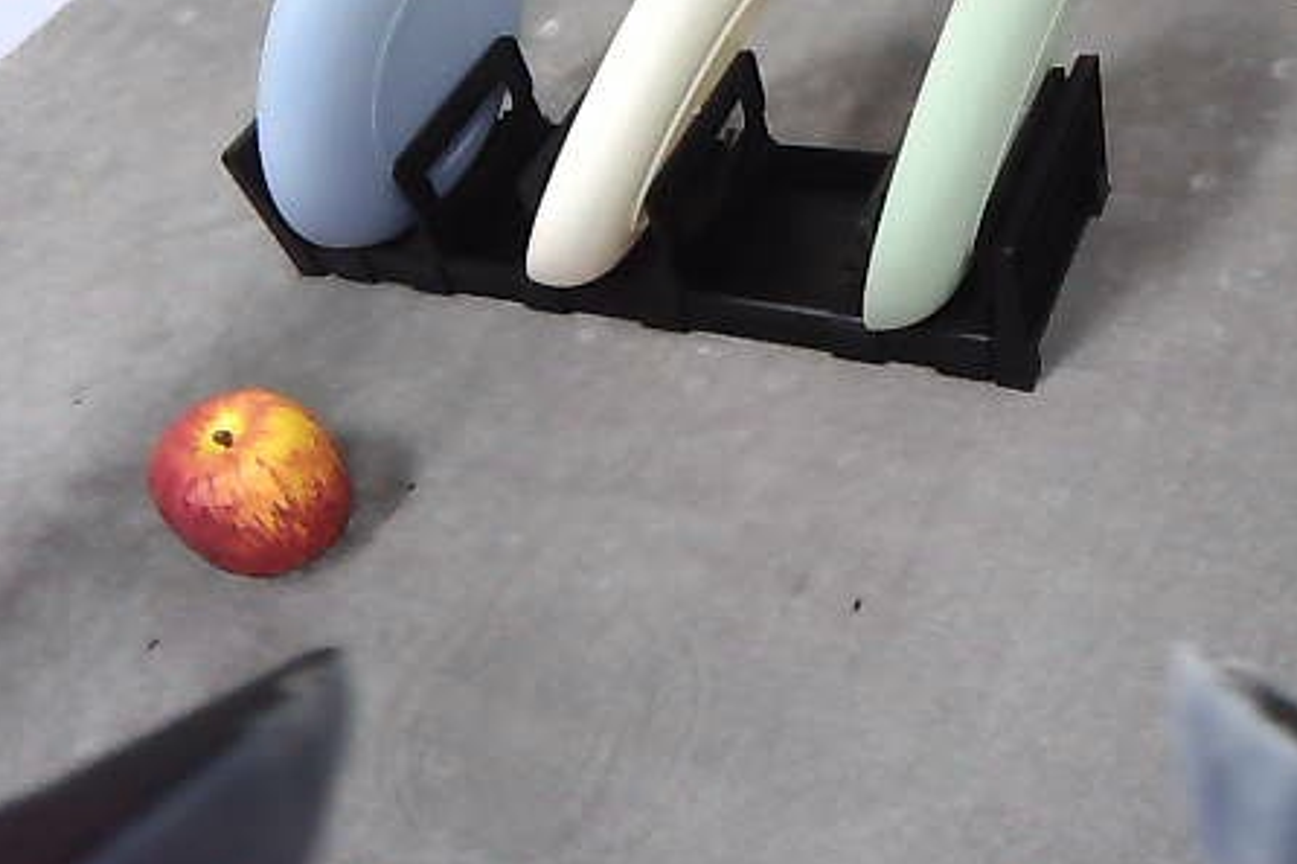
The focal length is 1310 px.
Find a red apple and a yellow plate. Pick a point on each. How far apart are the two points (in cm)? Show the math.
Red apple: at (254, 478), depth ≈ 51.6 cm
Yellow plate: at (658, 74), depth ≈ 47.6 cm
Offset in the image plane ≈ 22.0 cm
Depth offset = 51.6 - 47.6 = 4.0 cm
Distance = sqrt(offset in the image plane^2 + depth offset^2) = sqrt(22.0^2 + 4.0^2) = 22.4 cm
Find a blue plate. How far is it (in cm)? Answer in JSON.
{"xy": [394, 24], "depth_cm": 54.5}
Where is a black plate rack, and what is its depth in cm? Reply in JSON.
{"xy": [798, 228], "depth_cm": 61.2}
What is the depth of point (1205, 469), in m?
0.490
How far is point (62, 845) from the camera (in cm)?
8.6
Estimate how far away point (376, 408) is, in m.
0.612
